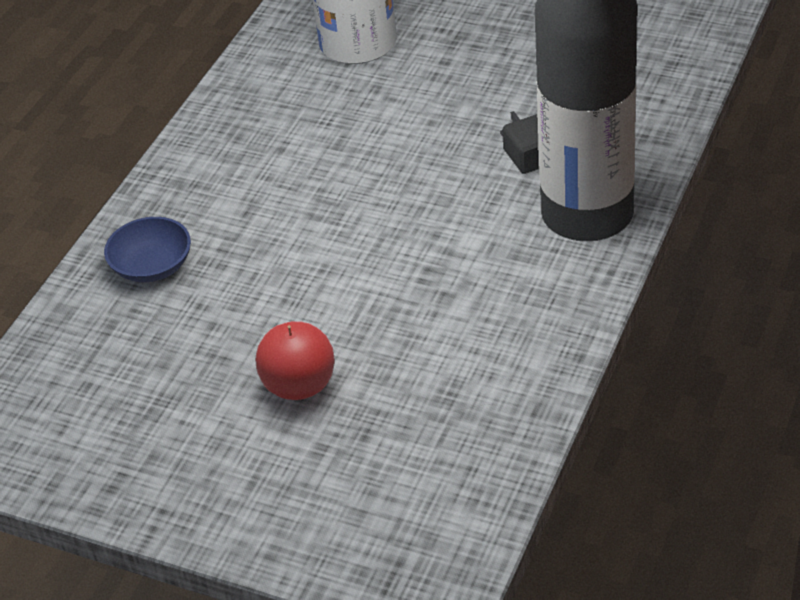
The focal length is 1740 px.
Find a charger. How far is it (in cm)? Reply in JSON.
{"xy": [522, 142], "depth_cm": 167.2}
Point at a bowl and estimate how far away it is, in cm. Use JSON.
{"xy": [148, 249], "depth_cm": 165.1}
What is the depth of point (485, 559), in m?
1.37
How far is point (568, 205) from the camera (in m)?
1.59
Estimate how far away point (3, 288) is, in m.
2.58
